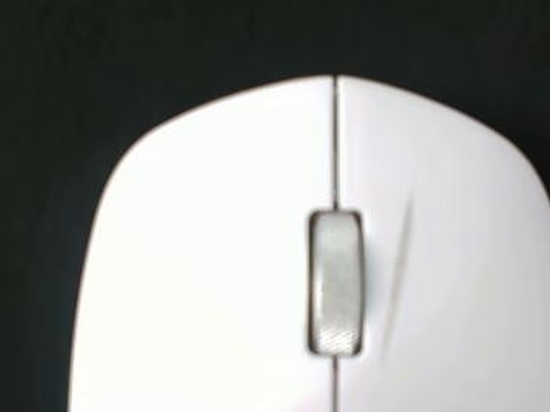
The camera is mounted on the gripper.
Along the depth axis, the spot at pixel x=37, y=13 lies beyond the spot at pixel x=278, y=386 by 26 mm.
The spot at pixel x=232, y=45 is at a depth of 134 mm.
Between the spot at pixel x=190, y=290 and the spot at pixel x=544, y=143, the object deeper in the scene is the spot at pixel x=544, y=143.
